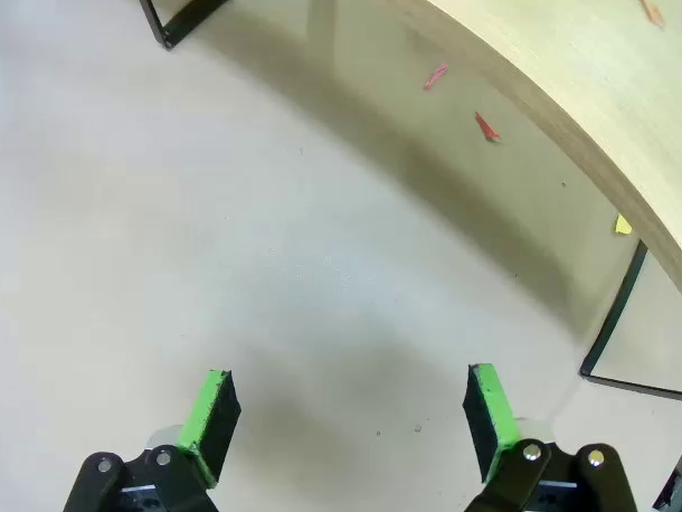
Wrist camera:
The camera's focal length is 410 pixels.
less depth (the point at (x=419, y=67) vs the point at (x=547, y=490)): point at (x=547, y=490)
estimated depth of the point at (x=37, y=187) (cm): 23
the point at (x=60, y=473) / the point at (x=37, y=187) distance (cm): 20
